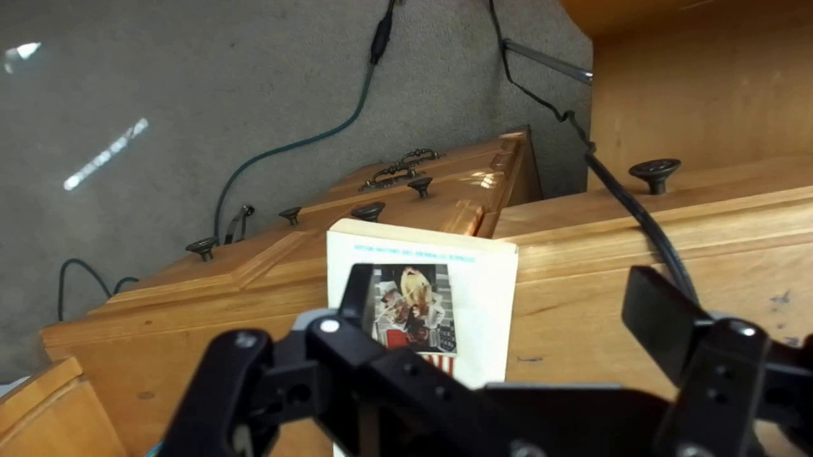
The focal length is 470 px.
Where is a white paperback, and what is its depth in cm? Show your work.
Position in the image: (483, 298)
Endpoints: (327, 291), (511, 317)
Size in the image = √((511 - 327)² + (317 - 291)²) = 186 px
Actual size ≈ 10.6 cm
Depth = focal length · actual size / size in the image = 470 · 10.6 / 186 = 26.8 cm
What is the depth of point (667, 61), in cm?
51.3
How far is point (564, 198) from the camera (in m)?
0.361
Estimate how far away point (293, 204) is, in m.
1.195
